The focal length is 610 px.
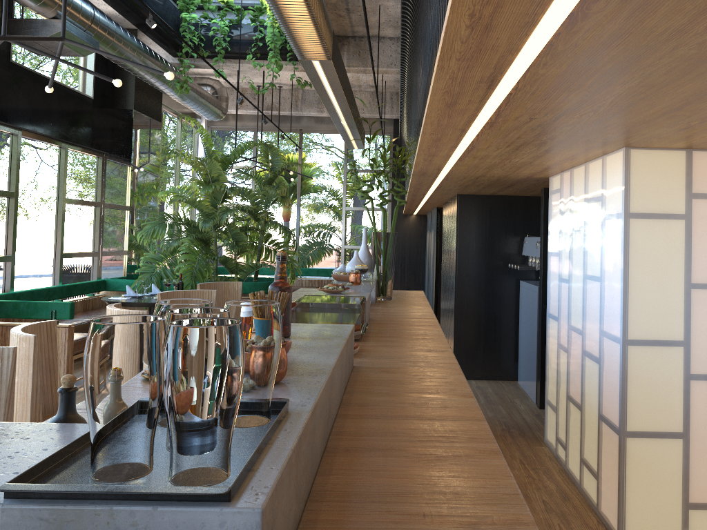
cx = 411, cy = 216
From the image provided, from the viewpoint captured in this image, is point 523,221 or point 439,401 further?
point 523,221

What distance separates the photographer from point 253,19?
28.6 feet

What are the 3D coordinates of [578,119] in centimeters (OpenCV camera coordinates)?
(68, -39, 249)

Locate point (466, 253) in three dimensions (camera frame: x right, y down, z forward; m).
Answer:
(0.60, 0.41, 6.72)

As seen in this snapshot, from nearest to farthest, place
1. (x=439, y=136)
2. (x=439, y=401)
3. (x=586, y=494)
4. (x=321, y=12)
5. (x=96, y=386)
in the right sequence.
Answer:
(x=96, y=386) < (x=439, y=401) < (x=321, y=12) < (x=439, y=136) < (x=586, y=494)

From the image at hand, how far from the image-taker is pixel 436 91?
208cm

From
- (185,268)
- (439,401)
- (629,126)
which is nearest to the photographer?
(439,401)

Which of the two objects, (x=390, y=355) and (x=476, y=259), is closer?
(x=390, y=355)

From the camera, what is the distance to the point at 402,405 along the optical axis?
1.75 m

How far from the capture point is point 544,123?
8.48ft

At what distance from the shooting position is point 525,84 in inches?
76.9

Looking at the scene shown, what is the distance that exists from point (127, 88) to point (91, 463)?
29.7 ft

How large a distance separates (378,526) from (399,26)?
8080mm

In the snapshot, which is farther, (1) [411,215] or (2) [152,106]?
(1) [411,215]

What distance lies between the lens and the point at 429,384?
200 cm

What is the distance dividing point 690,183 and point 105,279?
795 cm

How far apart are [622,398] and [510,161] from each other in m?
1.55

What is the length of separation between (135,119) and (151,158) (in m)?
0.78

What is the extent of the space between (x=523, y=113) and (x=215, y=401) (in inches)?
73.7

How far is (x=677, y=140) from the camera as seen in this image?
2928 millimetres

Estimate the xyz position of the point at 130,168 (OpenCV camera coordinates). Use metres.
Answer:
(-4.02, -0.68, 8.75)

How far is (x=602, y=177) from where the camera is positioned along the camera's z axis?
11.5 ft

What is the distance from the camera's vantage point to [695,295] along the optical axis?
3153 millimetres
